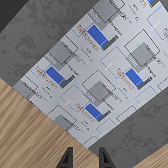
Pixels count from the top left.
fingers to the sheet of paper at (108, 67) how far
Round it. Spell it out.
Twenty-two centimetres
